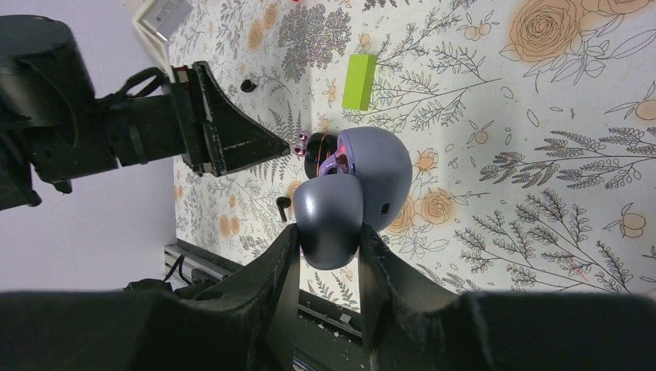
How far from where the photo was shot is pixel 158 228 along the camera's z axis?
0.823m

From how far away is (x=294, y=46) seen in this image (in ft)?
1.308

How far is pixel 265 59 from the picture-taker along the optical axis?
446mm

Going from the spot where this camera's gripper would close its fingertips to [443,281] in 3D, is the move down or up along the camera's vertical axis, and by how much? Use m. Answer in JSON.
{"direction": "down", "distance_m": 0.056}

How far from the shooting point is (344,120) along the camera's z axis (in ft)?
1.121

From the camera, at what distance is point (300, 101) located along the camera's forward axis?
0.394m

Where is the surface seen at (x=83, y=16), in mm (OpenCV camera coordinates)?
(-527, -369, 705)

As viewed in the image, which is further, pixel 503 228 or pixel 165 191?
pixel 165 191

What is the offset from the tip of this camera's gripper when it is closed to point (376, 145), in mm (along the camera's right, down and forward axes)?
(18, -35, -20)

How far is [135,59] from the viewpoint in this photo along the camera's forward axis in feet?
2.540

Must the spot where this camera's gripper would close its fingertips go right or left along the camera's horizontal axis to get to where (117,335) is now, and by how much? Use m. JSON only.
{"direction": "left", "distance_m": 0.019}

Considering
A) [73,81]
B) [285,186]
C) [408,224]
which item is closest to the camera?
[73,81]

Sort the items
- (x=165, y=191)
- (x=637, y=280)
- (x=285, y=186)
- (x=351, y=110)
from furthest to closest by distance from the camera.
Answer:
(x=165, y=191)
(x=285, y=186)
(x=351, y=110)
(x=637, y=280)

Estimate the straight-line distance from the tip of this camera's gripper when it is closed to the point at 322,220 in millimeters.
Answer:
31

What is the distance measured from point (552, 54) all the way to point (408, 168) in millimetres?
148

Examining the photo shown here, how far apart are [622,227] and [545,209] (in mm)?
38

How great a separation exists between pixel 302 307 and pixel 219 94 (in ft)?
0.883

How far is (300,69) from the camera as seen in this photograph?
0.391 meters

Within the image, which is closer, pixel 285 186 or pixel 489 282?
pixel 489 282

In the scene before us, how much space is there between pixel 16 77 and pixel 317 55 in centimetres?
25.4

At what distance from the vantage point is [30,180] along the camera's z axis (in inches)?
10.06

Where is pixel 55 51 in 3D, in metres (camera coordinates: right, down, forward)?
(-0.176, -0.088, 0.211)

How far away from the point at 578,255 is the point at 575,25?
0.138 m

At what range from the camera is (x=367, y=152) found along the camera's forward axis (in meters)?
0.128

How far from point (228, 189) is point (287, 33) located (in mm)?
264

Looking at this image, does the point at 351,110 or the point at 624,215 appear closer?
the point at 624,215

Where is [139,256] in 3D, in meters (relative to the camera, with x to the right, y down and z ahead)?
(-0.460, 0.163, 0.797)
